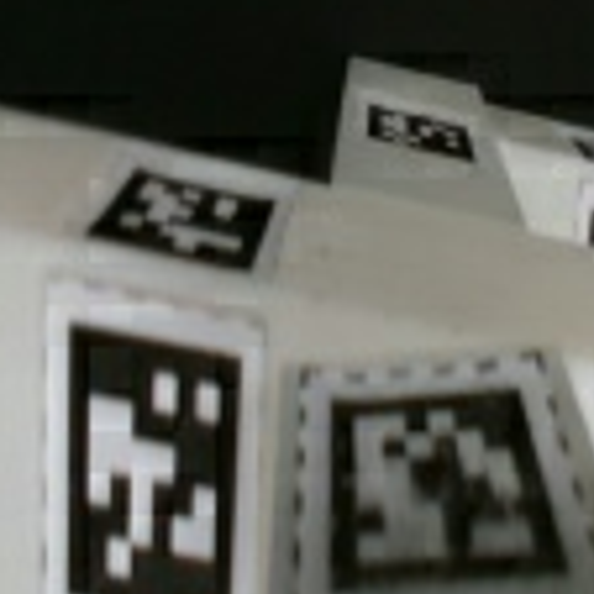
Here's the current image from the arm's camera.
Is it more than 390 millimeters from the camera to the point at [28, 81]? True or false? false
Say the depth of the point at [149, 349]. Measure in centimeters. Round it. approx. 11 centimeters
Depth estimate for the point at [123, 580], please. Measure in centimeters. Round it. approx. 12 centimeters
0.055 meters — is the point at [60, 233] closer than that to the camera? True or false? false
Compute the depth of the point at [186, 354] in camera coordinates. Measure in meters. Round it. approx. 0.11 meters
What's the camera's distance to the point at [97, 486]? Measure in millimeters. approx. 116 millimeters
